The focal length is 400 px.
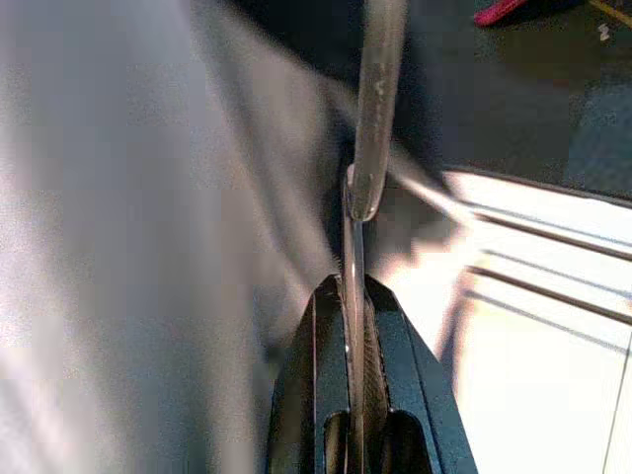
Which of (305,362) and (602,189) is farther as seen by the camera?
(602,189)

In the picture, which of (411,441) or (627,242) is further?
(627,242)

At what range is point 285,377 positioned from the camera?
0.240 ft

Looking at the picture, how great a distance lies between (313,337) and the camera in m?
0.08

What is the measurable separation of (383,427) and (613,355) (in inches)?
32.55

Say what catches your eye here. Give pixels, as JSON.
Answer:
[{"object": "hanger", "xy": [352, 246]}]

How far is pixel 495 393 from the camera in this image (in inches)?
28.28

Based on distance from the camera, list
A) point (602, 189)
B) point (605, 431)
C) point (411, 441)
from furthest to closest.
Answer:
point (602, 189) → point (605, 431) → point (411, 441)

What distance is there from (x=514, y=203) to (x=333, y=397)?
92.9cm

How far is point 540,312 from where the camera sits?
76.0 cm

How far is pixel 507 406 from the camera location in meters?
0.70

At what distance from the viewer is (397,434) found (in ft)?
0.22

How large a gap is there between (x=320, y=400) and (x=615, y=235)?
3.067ft

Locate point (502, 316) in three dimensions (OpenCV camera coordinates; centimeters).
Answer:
(36.4, 16.2, 77.7)

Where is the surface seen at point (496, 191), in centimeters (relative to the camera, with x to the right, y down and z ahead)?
(41.2, -9.6, 91.0)

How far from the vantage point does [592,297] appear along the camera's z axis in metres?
0.75

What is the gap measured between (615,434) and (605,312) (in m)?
0.20

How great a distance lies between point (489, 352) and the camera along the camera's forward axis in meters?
0.75
